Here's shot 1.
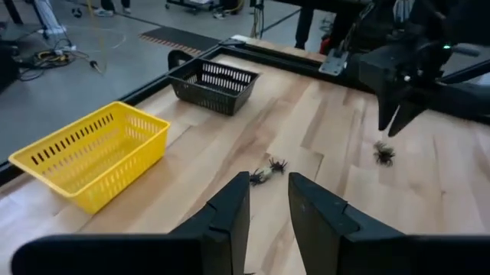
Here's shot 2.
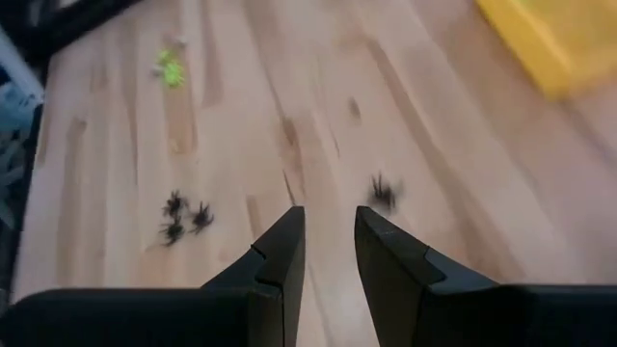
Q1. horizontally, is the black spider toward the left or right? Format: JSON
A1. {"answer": "left"}

